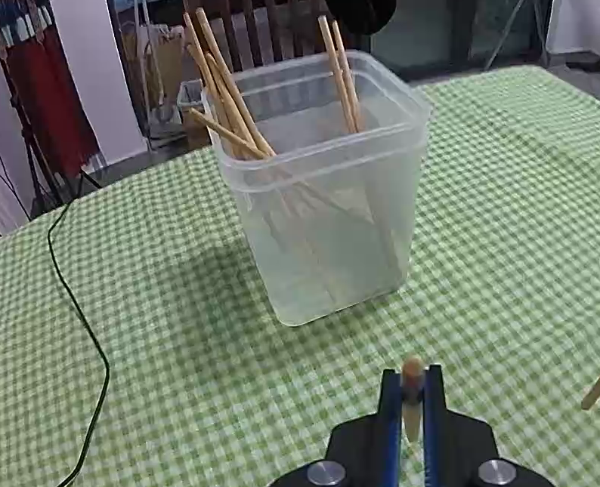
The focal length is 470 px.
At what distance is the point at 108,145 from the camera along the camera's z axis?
6.082 feet

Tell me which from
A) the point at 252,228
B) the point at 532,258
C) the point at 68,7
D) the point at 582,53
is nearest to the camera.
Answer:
the point at 252,228

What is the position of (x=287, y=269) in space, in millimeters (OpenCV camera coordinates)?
(-10, 19, 349)

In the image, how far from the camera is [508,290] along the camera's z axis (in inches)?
15.93

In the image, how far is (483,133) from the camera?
1.965 ft

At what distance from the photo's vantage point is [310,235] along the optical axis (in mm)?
329

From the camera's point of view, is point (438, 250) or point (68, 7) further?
point (68, 7)

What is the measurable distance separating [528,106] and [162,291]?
1.938 ft

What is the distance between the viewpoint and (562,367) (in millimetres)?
336

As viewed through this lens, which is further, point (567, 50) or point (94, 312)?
point (567, 50)

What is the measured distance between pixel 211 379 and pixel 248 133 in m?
0.207

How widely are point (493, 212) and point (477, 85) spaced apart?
0.332 metres

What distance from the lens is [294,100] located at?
395mm

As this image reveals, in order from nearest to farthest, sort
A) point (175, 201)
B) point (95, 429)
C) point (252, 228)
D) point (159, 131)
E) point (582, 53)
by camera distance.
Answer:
point (252, 228) < point (95, 429) < point (175, 201) < point (159, 131) < point (582, 53)

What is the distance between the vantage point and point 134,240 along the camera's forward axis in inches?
20.77

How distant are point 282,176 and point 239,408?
19.2 cm

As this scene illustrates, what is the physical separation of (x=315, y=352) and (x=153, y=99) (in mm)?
2091

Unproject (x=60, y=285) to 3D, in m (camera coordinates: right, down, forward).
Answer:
(-0.285, 0.044, 0.491)

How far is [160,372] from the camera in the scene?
395mm

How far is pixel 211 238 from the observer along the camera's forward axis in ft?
1.675

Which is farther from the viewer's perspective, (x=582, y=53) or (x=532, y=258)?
(x=582, y=53)

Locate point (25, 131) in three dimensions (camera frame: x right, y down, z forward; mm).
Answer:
(-1045, -412, 1473)

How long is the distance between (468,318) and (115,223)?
42.8 cm
